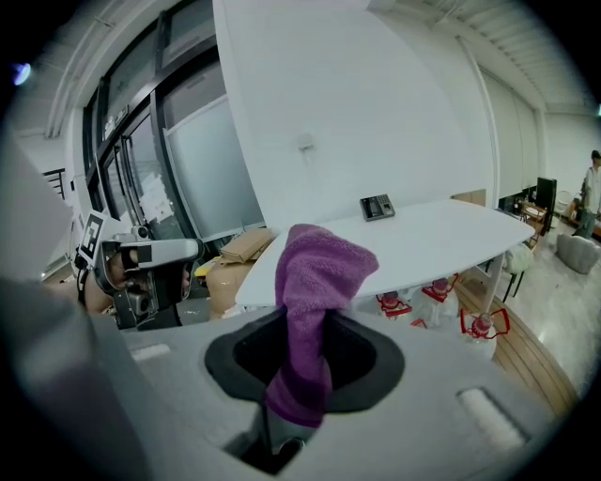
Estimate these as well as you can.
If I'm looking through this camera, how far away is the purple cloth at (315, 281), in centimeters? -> 9.5
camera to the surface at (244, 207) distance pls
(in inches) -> 48.7
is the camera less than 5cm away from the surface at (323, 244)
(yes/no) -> No
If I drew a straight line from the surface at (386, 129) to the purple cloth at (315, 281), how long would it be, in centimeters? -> 107.6
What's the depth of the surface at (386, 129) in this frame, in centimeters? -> 69.0
